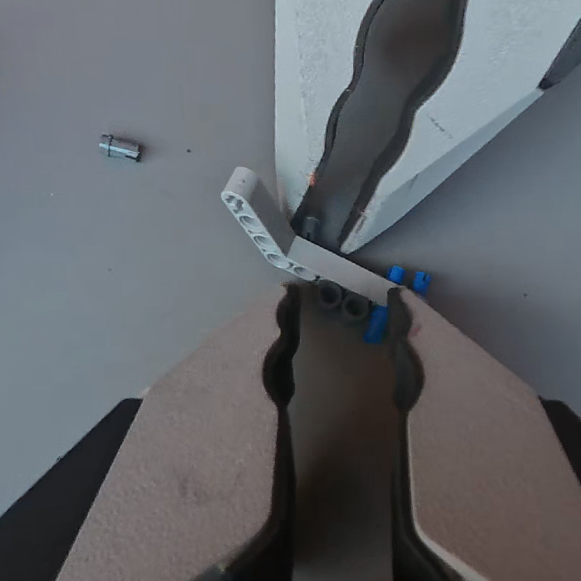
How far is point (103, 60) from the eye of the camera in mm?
172

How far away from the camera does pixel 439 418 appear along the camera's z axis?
8.7 centimetres

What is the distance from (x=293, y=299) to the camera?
126mm

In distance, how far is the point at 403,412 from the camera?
0.105 m

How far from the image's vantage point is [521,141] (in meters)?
0.191

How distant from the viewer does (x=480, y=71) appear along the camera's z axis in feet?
0.419

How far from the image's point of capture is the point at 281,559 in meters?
0.071

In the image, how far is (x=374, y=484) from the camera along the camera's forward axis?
0.142 metres
